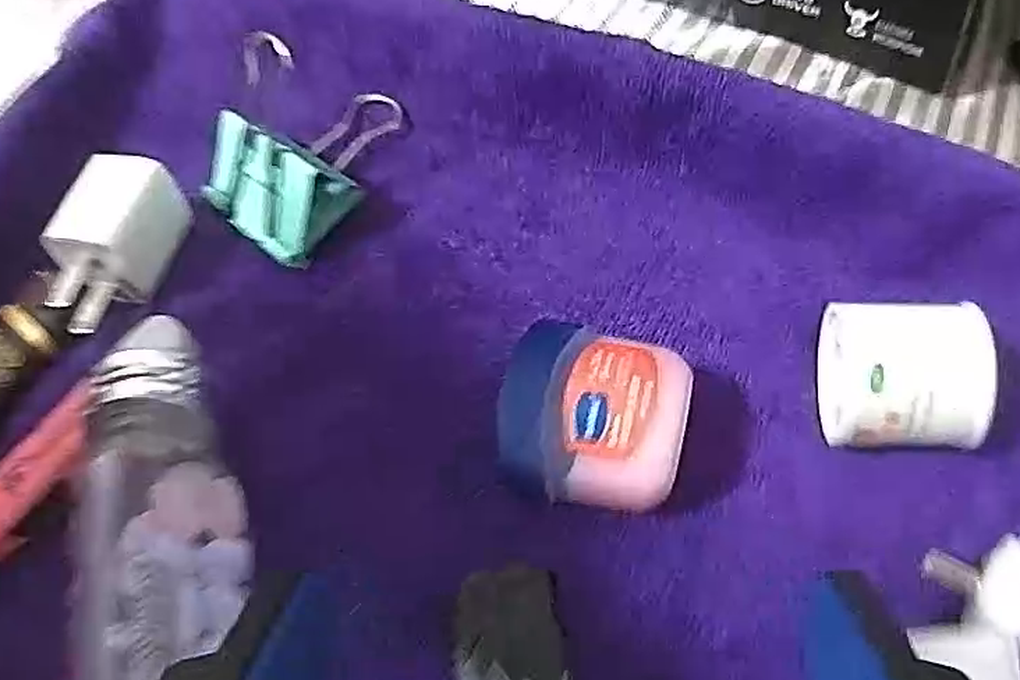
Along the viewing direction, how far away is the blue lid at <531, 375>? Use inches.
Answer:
The distance from the camera to the blue lid at <531, 375> is 6.5 inches.
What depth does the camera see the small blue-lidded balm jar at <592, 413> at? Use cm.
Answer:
The range from the camera to the small blue-lidded balm jar at <592, 413> is 16.1 centimetres.
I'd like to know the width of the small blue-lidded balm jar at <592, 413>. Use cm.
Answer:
The width across the small blue-lidded balm jar at <592, 413> works out to 3.6 centimetres.
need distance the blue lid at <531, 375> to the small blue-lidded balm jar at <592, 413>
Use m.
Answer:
Straight-line distance, the blue lid at <531, 375> to the small blue-lidded balm jar at <592, 413>: 0.014 metres.
